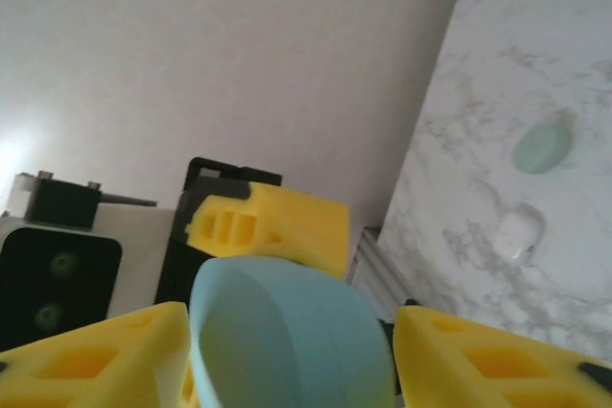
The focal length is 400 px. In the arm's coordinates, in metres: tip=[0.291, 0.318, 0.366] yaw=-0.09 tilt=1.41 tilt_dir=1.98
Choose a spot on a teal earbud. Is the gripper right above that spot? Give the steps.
Teal earbud: at (543, 147)
Going straight down, the gripper lands at: (291, 320)
Error right in the image ≈ -0.145 m (measured in the arm's xy plane; from this camera angle, the point appears right of the landing spot)
Error up in the image ≈ 0.238 m
Image right, in the arm's axes = (cos(yaw), sin(yaw)) = (cos(-0.09), sin(-0.09)) = (0.996, -0.090)
Image up, in the arm's axes = (-sin(yaw), cos(yaw)) = (0.090, 0.996)
Move = error right × image right + error up × image up = -0.145 × (0.996, -0.090) + 0.238 × (0.090, 0.996) = (-0.123, 0.250) m
Goal = tip + move = (0.291, 0.318) + (-0.123, 0.250) = (0.168, 0.568) m
Length of the move = √((-0.123)² + 0.250²) = 0.279 m
Lined up (within 0.02 m)? 0.279 ≥ 0.02, so no
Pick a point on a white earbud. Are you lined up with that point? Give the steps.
White earbud: at (516, 232)
Going straight down, the gripper lands at: (291, 320)
Error right in the image ≈ -0.220 m (measured in the arm's xy plane; from this camera angle, the point appears right of the landing spot)
Error up in the image ≈ 0.172 m
Image right, in the arm's axes = (cos(yaw), sin(yaw)) = (cos(-0.09), sin(-0.09)) = (0.996, -0.090)
Image up, in the arm's axes = (-sin(yaw), cos(yaw)) = (0.090, 0.996)
Move = error right × image right + error up × image up = -0.220 × (0.996, -0.090) + 0.172 × (0.090, 0.996) = (-0.204, 0.191) m
Goal = tip + move = (0.291, 0.318) + (-0.204, 0.191) = (0.087, 0.509) m
Length of the move = √((-0.204)² + 0.191²) = 0.279 m
Lined up (within 0.02 m)? 0.279 ≥ 0.02, so no
